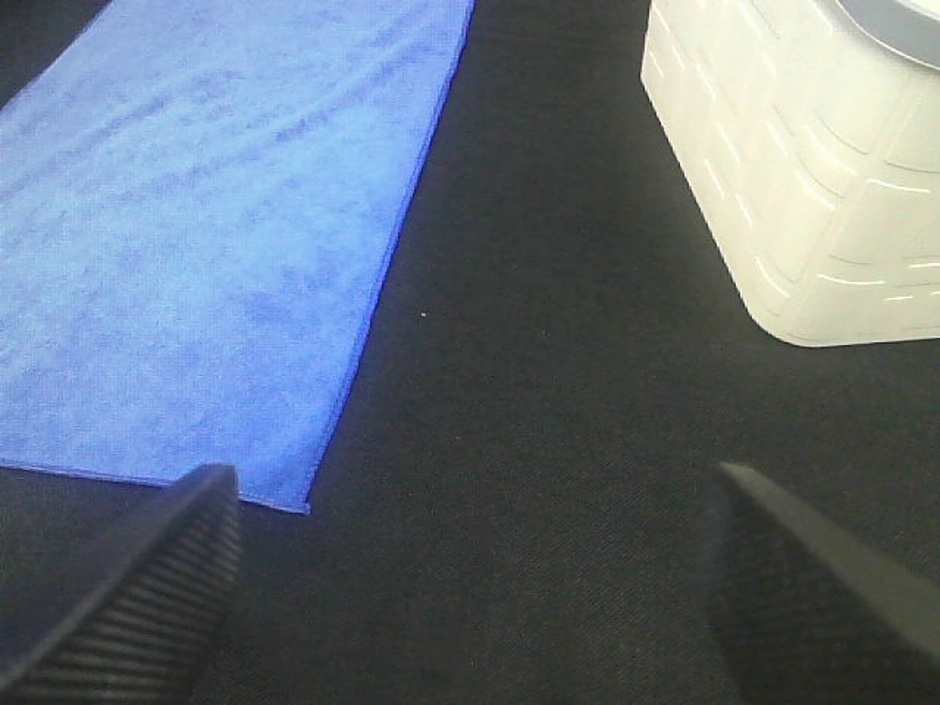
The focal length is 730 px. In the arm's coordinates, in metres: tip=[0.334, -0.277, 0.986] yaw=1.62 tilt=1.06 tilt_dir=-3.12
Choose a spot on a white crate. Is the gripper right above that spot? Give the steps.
White crate: pixel (793, 176)
Going straight down, the gripper lands: below the image
Error right in the image ≈ 0.181 m
Error up in the image ≈ 0.251 m
Image right, in the arm's axes = (cos(yaw), sin(yaw)) = (cos(1.62), sin(1.62)) = (-0.049, 0.999)
Image up, in the arm's axes = (-sin(yaw), cos(yaw)) = (-0.999, -0.049)
Move = error right × image right + error up × image up = 0.181 × (-0.049, 0.999) + 0.251 × (-0.999, -0.049) = (-0.260, 0.169) m
New position = tip + move = (0.334, -0.277) + (-0.260, 0.169) = (0.074, -0.108) m
Length of the move = √((-0.260)² + 0.169²) = 0.310 m
Lined up (within 0.02 m)? 0.310 ≥ 0.02, so no
